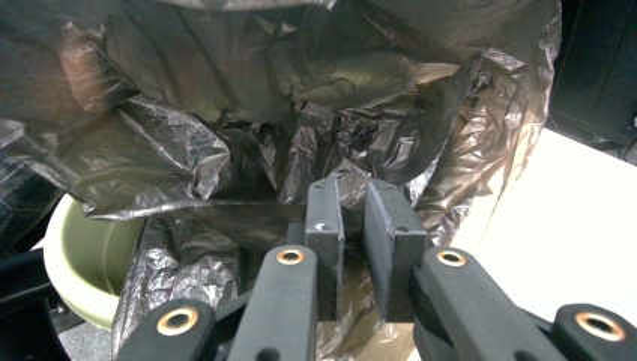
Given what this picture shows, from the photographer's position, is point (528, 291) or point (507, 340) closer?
point (507, 340)

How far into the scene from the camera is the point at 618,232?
0.326 m

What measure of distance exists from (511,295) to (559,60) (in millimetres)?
1434

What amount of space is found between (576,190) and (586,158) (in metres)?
0.069

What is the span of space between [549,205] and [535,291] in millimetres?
121

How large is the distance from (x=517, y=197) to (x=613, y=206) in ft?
0.297

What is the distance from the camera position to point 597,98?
1.308m

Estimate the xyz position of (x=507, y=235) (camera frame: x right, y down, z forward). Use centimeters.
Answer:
(20.1, 5.9, 34.6)

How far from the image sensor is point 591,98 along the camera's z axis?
1.323 m

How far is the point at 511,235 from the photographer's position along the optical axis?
1.132 feet

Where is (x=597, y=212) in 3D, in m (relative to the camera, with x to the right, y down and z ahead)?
(0.301, 0.035, 0.349)

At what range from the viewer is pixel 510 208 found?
374 mm

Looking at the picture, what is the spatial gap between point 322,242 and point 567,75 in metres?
1.681

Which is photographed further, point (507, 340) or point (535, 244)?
point (535, 244)

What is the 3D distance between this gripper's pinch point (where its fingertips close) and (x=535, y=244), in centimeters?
31.2

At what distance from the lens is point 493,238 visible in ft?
1.130

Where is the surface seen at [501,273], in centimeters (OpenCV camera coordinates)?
(17.7, 9.0, 31.3)

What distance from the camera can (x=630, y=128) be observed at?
1311 mm

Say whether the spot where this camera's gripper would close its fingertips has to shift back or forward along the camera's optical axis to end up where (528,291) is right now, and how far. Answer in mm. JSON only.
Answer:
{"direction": "forward", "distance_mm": 183}

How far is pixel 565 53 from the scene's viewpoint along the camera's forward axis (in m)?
1.296

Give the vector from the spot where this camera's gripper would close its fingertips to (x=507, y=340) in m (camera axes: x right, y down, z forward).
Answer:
(0.019, 0.017, -0.064)

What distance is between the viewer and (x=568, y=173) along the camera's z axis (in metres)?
0.400

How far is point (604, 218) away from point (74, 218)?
463 mm
